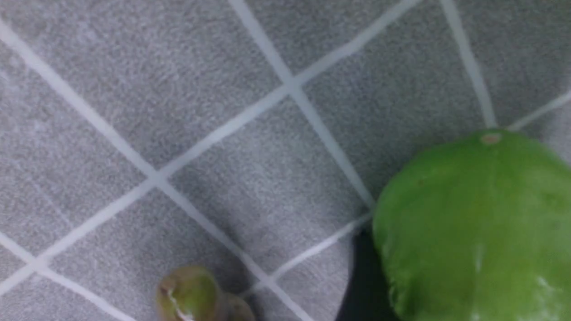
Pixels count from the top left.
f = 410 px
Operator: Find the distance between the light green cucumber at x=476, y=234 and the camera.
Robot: Approx. 8.4 cm
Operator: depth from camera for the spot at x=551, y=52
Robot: Approx. 10.9 cm
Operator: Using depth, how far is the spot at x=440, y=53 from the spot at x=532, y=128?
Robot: Approx. 4.2 cm
